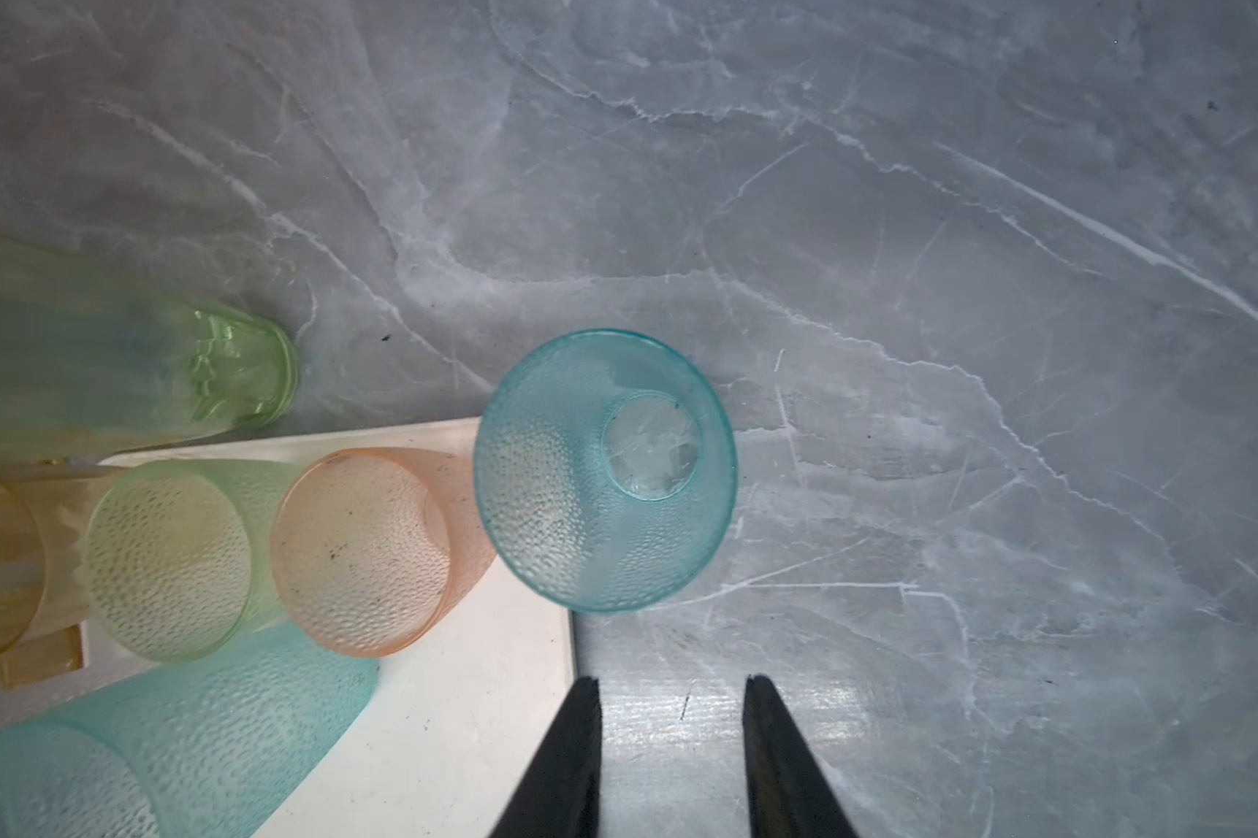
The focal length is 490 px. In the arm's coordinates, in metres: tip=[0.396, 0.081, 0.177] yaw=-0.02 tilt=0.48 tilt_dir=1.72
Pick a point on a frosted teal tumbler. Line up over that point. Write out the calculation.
Frosted teal tumbler: at (144, 777)
Where the gripper would land: (702, 527)
Error right in the image: about -0.170 m
Error up in the image: about -0.051 m
Image right, in the arm's axes = (cos(yaw), sin(yaw)) = (cos(-0.02), sin(-0.02)) = (1.000, -0.020)
Image up, in the arm's axes = (-sin(yaw), cos(yaw)) = (0.020, 1.000)
Move = error right * image right + error up * image up = -0.170 * (1.000, -0.020) + (-0.051) * (0.020, 1.000) = (-0.171, -0.048) m
New position = tip + move = (0.396, 0.081) + (-0.171, -0.048) = (0.225, 0.033) m
Length of the move = sqrt((-0.171)^2 + (-0.048)^2) = 0.178 m
Already lined up (within 0.02 m)? 0.178 >= 0.02, so no
